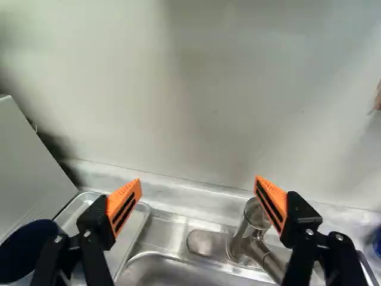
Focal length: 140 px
Tell me the distance from the viewpoint to the faucet at x=255, y=230. Answer in m. Digits only.
Answer:
0.239
Tell me the distance between the camera and the spot at pixel x=333, y=265. Answer in m. Digits only.
Answer:
0.096
How far do you reckon the spot at pixel x=315, y=177 is from the faucet at x=255, y=230? Answer in m. Digits only.
Answer:
0.184
How far from the camera would you say the spot at pixel x=341, y=208 is? Answer in m. Digits only.
Answer:
0.332
I want to know how far the spot at pixel x=208, y=11 is from the camera. Answer in m. Digits only.
Answer:
0.183
Could you estimate how far the spot at pixel x=299, y=189 is from the camera? Answer in m. Digits only.
Answer:
0.330
